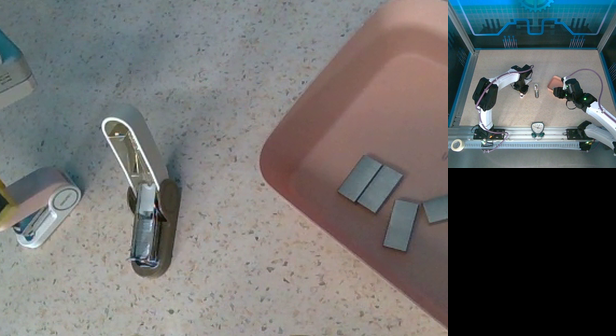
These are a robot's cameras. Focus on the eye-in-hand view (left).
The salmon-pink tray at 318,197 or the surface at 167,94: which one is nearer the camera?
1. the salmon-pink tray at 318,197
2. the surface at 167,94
1

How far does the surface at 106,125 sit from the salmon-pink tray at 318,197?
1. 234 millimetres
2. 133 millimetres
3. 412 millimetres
2

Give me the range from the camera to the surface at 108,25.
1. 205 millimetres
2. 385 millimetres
2

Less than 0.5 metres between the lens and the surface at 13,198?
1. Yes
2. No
1

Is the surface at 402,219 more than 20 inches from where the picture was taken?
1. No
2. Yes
1

